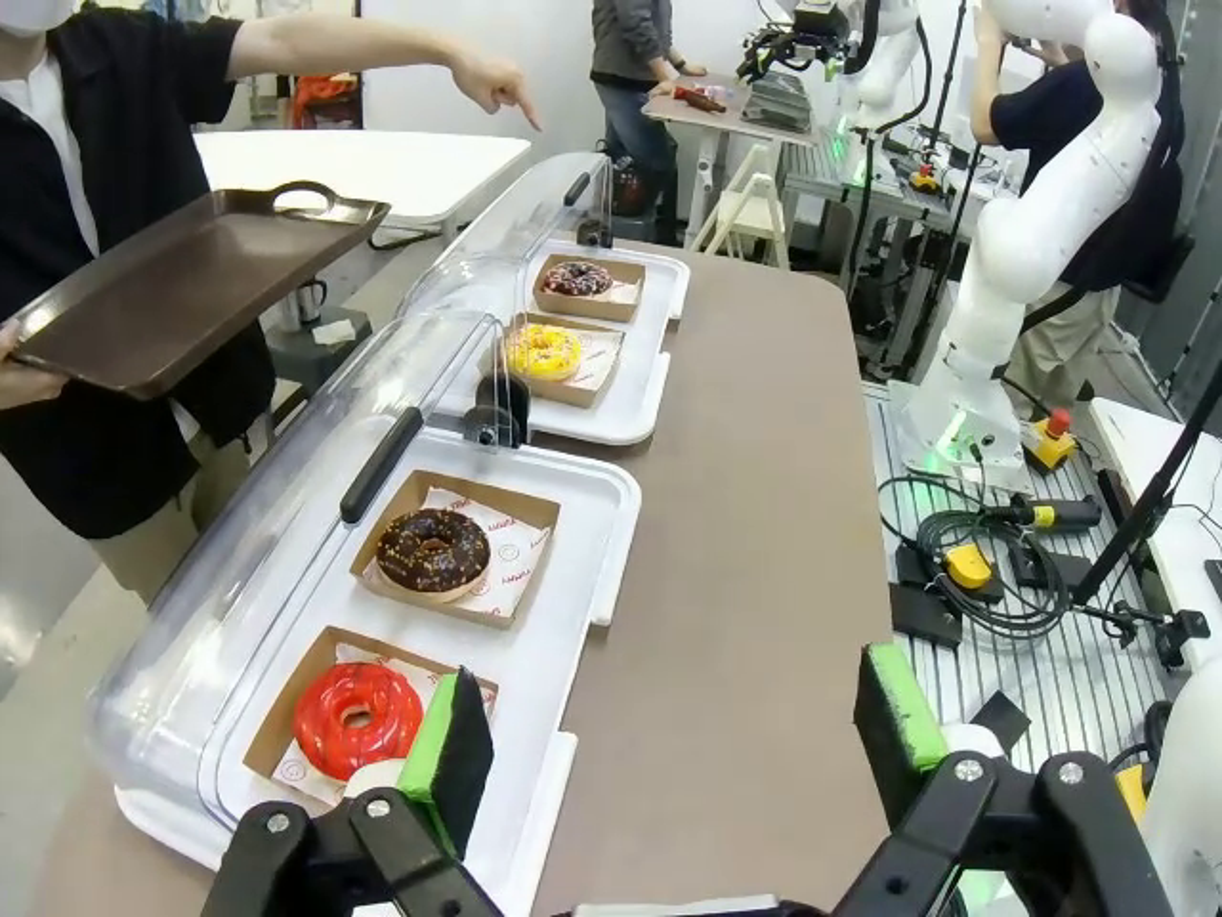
1. What width must the gripper clear to close on the chocolate donut at pixel column 434, row 553, in inches?
3.5in.
2. How far away does the red-glazed donut at pixel column 354, row 688 sit from the point where this was shot, in inches?
17.2in.
